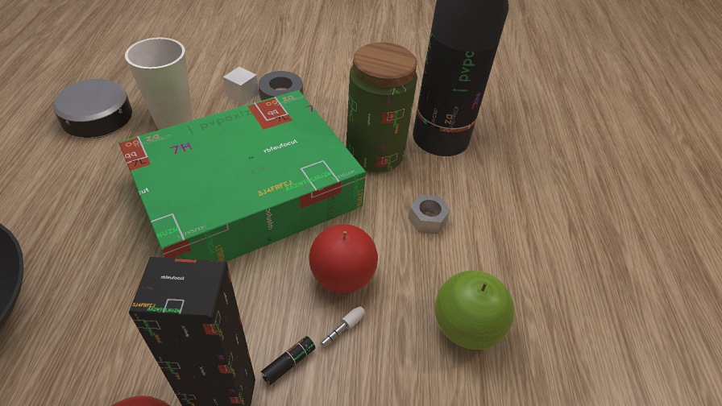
Input: Now find how far the spot at pixel <350, 112> is from the box at <195, 330>.
Output: Somewhere around 13.3 inches.
Input: depth of the box at <195, 330>
Output: Maybe 11.2 inches.
Input: Say which is nearer to the lens: the spot at pixel <350, 112> or the spot at pixel <355, 245>.
Output: The spot at pixel <355, 245>, by the look of it.
Input: distance from the cup at <162, 80> to the spot at pixel <355, 245>?
Output: Around 12.0 inches.
Input: How far is the spot at pixel <269, 126> from me, looking through this camera?
Output: Estimated at 22.3 inches.
Input: Pick the farther one: the spot at pixel <590, 224> or the spot at pixel <144, 321>.
Output: the spot at pixel <590, 224>
